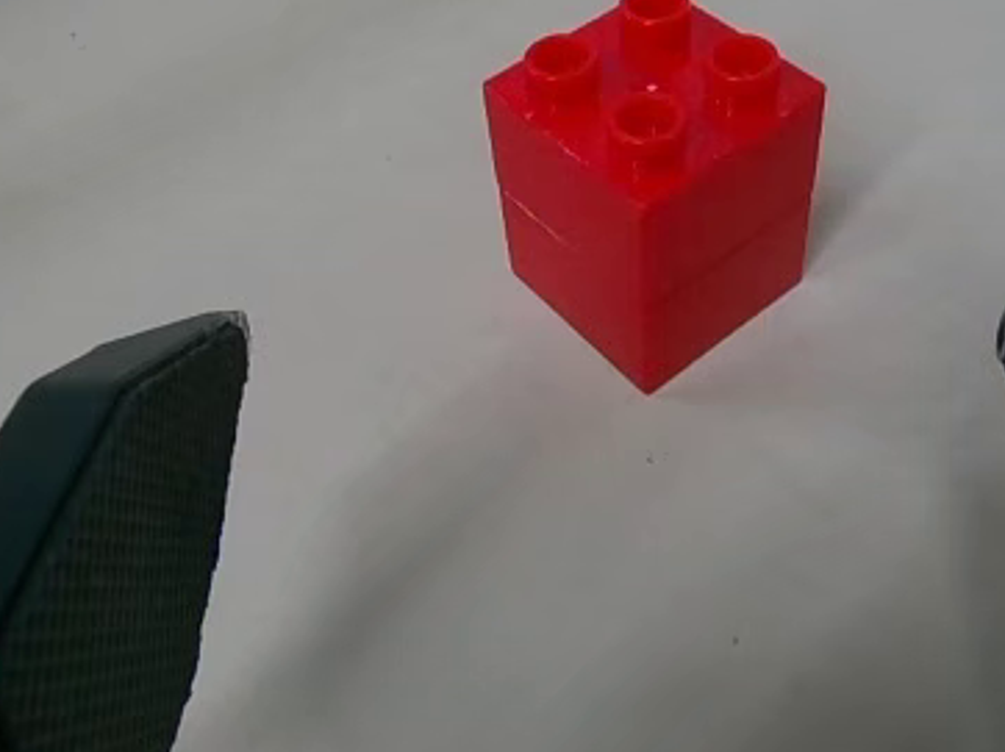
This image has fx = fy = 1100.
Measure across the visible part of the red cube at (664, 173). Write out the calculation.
Real size ≈ 4.7 cm
Opposite edges: (560, 34), (762, 303)
Size in pixels = √((762 − 560)² + (303 − 34)²) = 336 px
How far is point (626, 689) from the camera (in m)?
0.119
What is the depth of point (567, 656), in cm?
12.3
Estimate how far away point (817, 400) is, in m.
0.144
